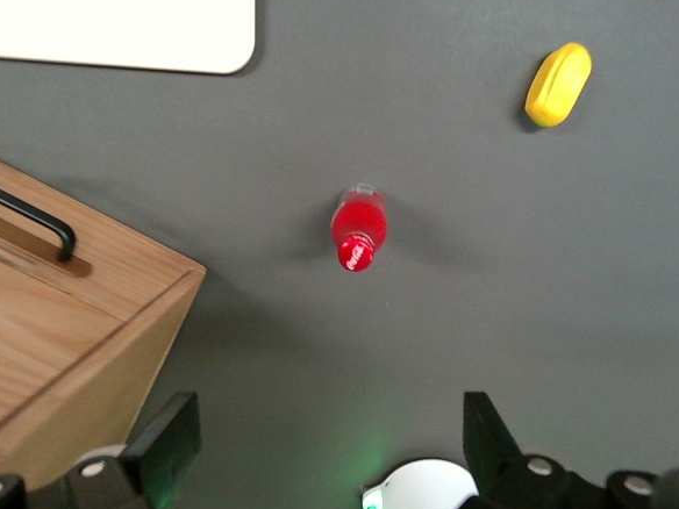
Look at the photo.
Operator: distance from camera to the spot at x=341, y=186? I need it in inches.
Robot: 19.9 inches
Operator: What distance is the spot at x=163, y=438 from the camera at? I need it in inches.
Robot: 4.6 inches
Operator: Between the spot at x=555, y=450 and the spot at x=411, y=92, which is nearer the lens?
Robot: The spot at x=411, y=92
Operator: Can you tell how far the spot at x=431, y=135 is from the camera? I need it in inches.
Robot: 19.1 inches
